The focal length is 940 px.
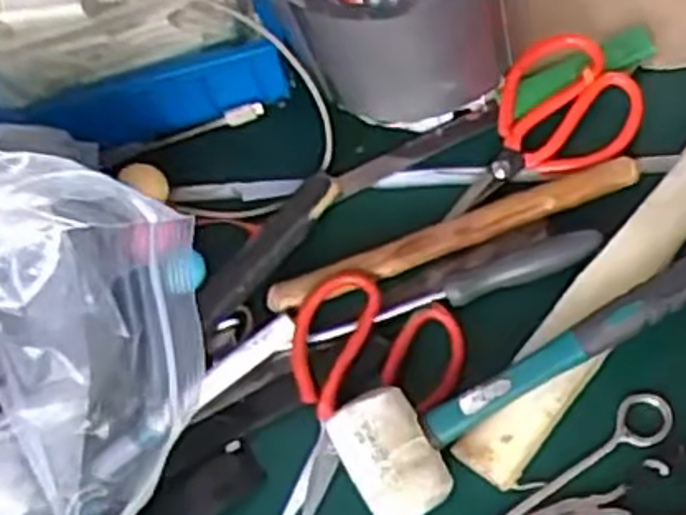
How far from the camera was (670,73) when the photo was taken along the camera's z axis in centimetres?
63.7

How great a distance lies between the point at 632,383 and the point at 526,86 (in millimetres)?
220

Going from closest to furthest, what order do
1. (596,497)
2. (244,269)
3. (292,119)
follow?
(596,497) < (244,269) < (292,119)

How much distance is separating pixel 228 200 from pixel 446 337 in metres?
0.179

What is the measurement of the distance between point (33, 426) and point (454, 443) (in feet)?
0.686

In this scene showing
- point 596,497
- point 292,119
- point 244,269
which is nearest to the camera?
point 596,497

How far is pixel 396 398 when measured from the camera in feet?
1.771

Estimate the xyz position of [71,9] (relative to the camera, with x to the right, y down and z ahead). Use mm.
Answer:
(-143, -139, 601)

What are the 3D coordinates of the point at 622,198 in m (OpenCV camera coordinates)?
(0.182, -0.039, 0.598)

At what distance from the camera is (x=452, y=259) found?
613 mm

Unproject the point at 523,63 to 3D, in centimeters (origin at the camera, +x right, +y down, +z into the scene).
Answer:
(12.4, -13.3, 64.2)

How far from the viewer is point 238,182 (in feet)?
2.214

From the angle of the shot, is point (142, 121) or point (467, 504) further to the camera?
point (142, 121)

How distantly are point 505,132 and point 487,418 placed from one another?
0.205m

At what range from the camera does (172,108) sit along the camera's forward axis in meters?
0.676

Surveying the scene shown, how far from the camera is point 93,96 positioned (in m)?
0.650

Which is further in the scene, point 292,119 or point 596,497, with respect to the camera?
point 292,119

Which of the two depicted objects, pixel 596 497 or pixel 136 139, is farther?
pixel 136 139

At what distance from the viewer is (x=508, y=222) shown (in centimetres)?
60.6

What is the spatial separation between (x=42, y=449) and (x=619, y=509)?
0.296 metres

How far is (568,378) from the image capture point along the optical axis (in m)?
0.533

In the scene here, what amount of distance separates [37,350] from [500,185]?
29.1cm

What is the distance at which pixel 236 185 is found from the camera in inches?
26.42
